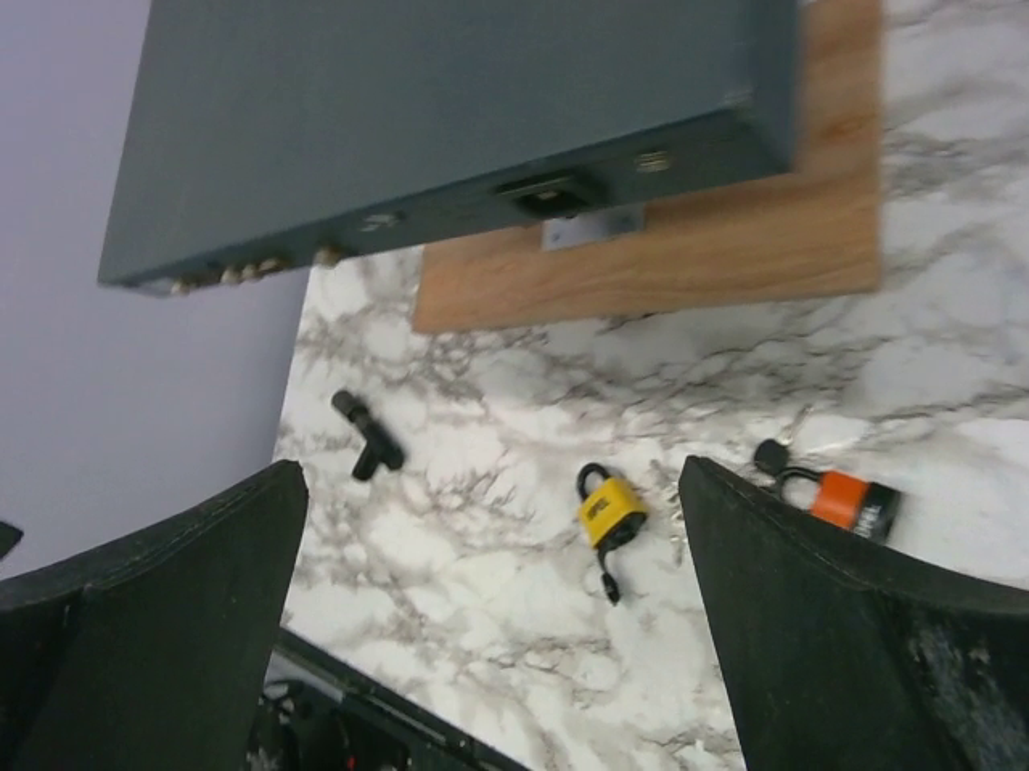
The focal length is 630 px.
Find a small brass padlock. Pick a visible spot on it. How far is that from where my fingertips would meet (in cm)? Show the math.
Where the fingertips would meet: at (492, 472), depth ≈ 14.9 cm
Small brass padlock: at (613, 513), depth ≈ 46.2 cm
Ahead = object depth − fingertip depth = 46.2 − 14.9 = 31.3 cm
Right of the fingertips ≈ 7.5 cm
Down from the fingertips ≈ 7.1 cm
Straight-line distance = √(ahead² + right² + down²) = √(31.3² + 7.5² + 7.1²) = 33.0 cm
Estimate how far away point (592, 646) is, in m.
0.486
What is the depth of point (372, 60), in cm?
24.6
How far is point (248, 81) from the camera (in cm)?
31.9
